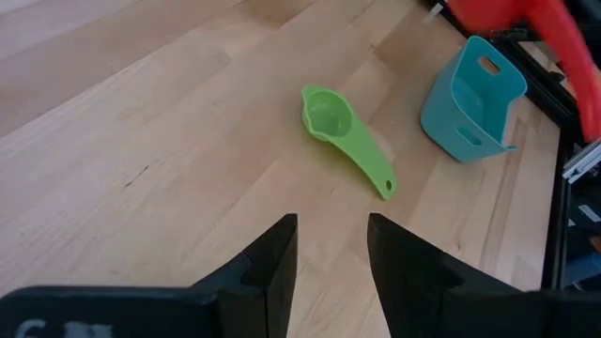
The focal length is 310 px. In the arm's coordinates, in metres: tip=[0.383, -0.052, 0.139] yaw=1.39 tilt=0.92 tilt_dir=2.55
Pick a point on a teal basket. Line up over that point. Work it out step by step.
Teal basket: pixel (481, 83)
Where the gripper would land: (229, 277)
Error right in the image ≈ 0.314 m
Error up in the image ≈ 0.273 m
Image right, in the arm's axes = (cos(yaw), sin(yaw)) = (cos(1.39), sin(1.39)) = (0.180, 0.984)
Image up, in the arm's axes = (-sin(yaw), cos(yaw)) = (-0.984, 0.180)
Move = error right × image right + error up × image up = 0.314 × (0.180, 0.984) + 0.273 × (-0.984, 0.180) = (-0.212, 0.358) m
New position = tip + move = (0.383, -0.052) + (-0.212, 0.358) = (0.171, 0.306) m
Distance to move = √((-0.212)² + 0.358²) = 0.416 m
Lined up already (within 0.02 m)? 0.416 ≥ 0.02, so no
